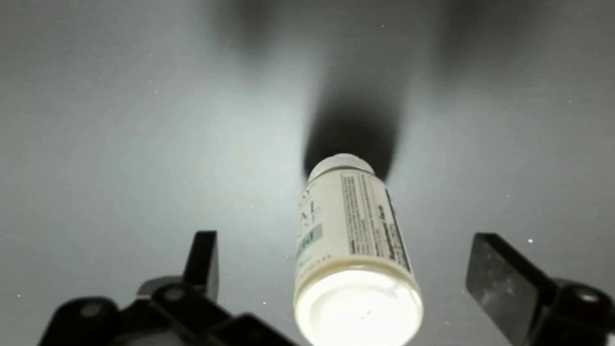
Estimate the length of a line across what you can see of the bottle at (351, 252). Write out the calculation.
Actual size ≈ 4.5 cm
Edges: (296, 252), (406, 252)
Size in pixels = 406 - 296 = 110 px
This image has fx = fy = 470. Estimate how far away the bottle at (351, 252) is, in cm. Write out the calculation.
Depth = focal length * actual size / size in pixels = 470 * 4.5 / 110 = 19.2 cm
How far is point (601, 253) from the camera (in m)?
0.284
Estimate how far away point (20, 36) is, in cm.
24.8
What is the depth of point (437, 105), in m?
0.247
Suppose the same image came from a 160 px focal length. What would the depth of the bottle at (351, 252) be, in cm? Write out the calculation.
Depth = focal length * actual size / size in pixels = 160 * 4.5 / 110 = 6.5 cm
